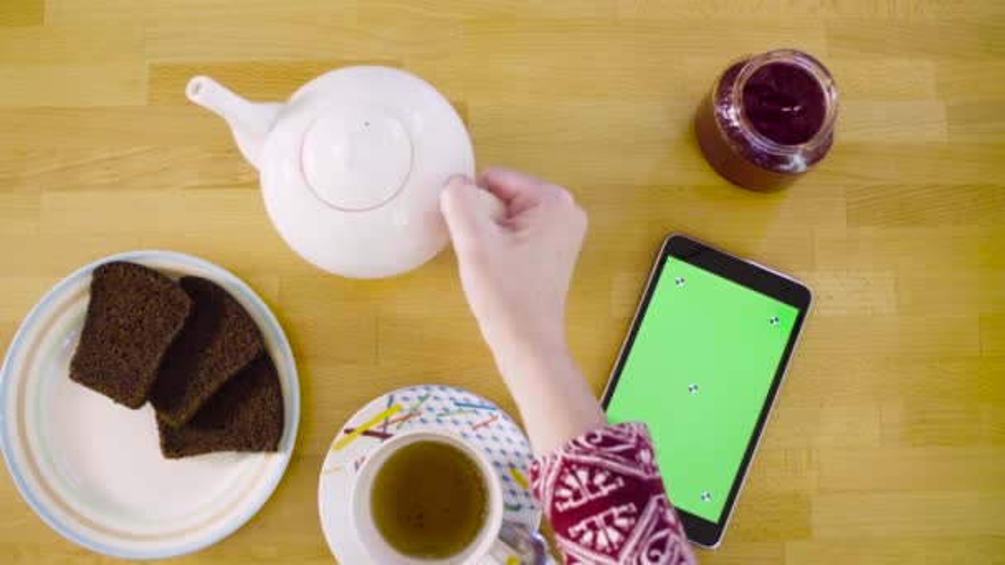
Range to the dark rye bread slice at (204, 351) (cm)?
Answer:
Its depth is about 74 centimetres.
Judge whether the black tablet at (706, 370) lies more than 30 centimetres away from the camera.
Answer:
yes
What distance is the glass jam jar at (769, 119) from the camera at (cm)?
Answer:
Depth: 73 centimetres.
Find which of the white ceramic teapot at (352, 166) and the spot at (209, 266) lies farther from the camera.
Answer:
The spot at (209, 266) is deeper.
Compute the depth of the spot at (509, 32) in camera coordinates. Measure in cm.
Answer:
I'd say 80 centimetres.
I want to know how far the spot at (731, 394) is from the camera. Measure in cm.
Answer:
Approximately 77 centimetres.
